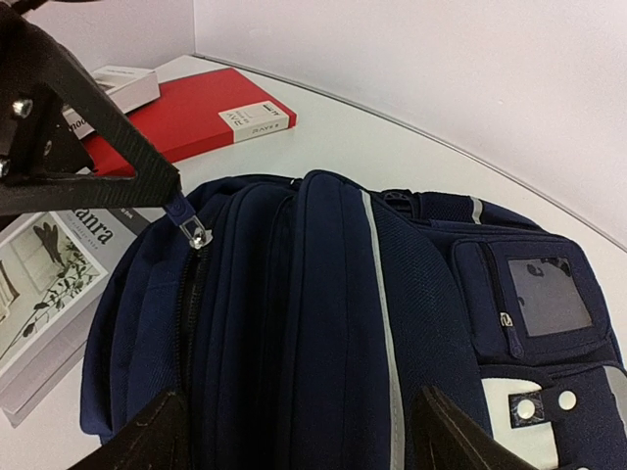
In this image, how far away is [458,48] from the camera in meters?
0.411

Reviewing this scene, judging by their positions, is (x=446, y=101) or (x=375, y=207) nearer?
(x=375, y=207)

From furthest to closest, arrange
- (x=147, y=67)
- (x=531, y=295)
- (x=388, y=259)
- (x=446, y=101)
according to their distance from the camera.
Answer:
1. (x=147, y=67)
2. (x=446, y=101)
3. (x=531, y=295)
4. (x=388, y=259)

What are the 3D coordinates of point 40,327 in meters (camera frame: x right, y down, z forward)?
(-0.205, 0.071, 0.198)

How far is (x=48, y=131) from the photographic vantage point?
10.1 centimetres

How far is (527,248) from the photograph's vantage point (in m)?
0.277

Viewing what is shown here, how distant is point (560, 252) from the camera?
0.892ft

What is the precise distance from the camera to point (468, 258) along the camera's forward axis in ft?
0.886

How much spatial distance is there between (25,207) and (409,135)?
0.486 metres

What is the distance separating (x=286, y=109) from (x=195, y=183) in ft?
0.586

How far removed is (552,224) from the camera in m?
0.399

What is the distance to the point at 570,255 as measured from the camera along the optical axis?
0.269 meters

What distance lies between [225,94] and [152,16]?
0.268m

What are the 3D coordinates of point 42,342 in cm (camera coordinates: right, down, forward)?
(-19.8, 8.0, 19.1)

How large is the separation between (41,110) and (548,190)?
0.627 m

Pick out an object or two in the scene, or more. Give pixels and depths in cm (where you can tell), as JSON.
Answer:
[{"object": "bag", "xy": [322, 323]}, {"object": "red book", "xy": [197, 117], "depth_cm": 42.5}]

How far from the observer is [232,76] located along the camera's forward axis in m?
0.535

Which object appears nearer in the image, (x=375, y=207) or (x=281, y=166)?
(x=375, y=207)
